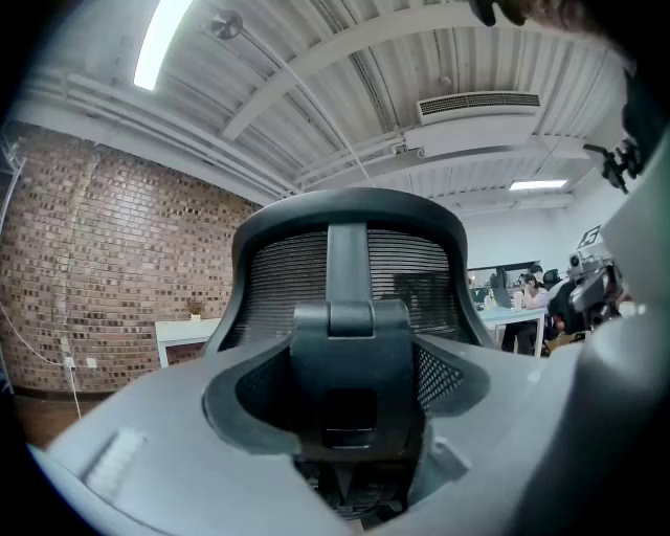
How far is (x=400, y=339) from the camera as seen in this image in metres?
0.08

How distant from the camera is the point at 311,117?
2056 mm

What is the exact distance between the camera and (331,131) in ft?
7.76
